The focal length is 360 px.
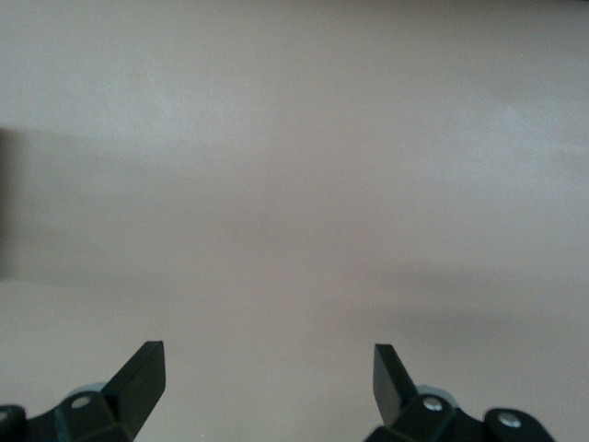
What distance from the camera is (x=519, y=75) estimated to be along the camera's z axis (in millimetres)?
523

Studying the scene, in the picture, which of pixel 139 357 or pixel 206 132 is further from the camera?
pixel 206 132

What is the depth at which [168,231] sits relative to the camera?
0.571 metres

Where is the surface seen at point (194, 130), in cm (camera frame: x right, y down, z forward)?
(-15.8, -14.3, 55.0)

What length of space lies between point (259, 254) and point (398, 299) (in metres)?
0.233

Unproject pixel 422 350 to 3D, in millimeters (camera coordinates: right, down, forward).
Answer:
(206, 209, 579)

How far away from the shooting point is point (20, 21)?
539 millimetres

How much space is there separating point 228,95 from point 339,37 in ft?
0.611

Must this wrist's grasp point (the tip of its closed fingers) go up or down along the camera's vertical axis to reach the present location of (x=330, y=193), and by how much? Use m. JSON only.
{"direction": "up", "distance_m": 0.104}

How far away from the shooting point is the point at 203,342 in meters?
0.592

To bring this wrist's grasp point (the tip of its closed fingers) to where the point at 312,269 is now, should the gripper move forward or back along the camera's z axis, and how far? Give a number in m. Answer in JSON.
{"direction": "forward", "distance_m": 0.406}

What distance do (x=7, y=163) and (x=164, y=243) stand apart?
0.282m

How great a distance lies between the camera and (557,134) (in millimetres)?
532

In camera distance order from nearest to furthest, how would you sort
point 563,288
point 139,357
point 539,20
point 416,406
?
point 416,406
point 139,357
point 539,20
point 563,288

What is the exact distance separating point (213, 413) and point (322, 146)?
1.589ft

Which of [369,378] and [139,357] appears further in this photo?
[369,378]

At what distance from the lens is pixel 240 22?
20.79 inches

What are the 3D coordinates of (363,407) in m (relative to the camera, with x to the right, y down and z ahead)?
(0.113, 0.311, 0.595)

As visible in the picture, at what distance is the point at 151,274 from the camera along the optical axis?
1.907 feet

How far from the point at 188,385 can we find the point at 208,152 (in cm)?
39.3

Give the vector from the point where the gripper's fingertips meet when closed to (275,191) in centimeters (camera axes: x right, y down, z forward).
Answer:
(-2.2, -10.7, 39.4)

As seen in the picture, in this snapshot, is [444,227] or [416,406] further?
[444,227]

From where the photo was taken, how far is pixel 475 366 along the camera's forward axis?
579mm

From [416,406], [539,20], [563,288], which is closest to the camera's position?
[416,406]

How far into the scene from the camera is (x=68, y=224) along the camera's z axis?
576 millimetres

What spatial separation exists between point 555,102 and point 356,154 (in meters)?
0.304

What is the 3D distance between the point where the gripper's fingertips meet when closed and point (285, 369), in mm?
467
